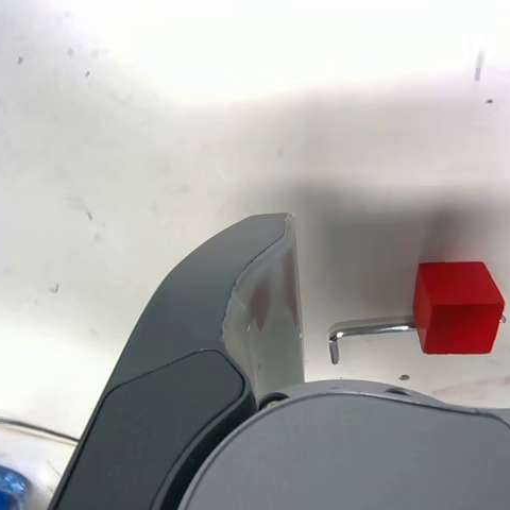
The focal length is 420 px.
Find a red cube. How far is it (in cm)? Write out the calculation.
Position in the image: (458, 303)
Edges: (459, 262), (459, 353)
Apparent size = 353 - 262 = 91 px
Physical size ~ 5.3 cm
Distance from the camera = focal length * physical size / apparent size = 420 * 5.3 / 91 = 24.5 cm
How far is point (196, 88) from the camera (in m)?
0.206
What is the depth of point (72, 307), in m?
0.298
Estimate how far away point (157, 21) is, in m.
0.190
